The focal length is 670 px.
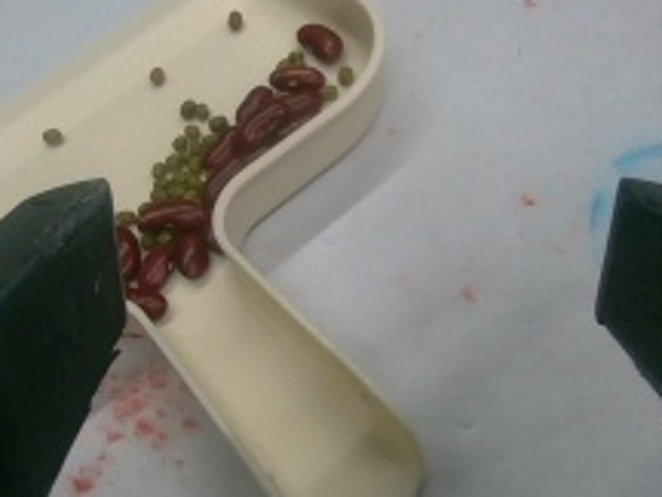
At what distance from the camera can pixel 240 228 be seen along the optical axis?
16.4 cm

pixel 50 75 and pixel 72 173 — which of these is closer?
pixel 72 173

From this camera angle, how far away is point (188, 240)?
16.6cm

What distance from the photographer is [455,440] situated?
0.436 feet

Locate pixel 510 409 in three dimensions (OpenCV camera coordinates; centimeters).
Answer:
(3.6, 3.3, 13.4)

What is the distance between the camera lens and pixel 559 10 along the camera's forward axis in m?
0.19

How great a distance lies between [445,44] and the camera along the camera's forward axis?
0.20 metres

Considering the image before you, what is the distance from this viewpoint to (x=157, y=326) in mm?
159

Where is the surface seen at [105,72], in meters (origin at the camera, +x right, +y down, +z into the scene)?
(-0.072, -0.057, 0.215)

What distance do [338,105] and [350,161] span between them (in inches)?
0.69

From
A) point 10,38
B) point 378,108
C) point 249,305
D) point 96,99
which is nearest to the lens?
point 249,305

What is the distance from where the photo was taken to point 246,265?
0.508 feet

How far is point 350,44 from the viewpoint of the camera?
195 millimetres

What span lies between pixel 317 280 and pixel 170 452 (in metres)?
0.05

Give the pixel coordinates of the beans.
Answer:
[216,173]

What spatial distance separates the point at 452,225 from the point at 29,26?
173 millimetres

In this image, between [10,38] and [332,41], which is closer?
[332,41]
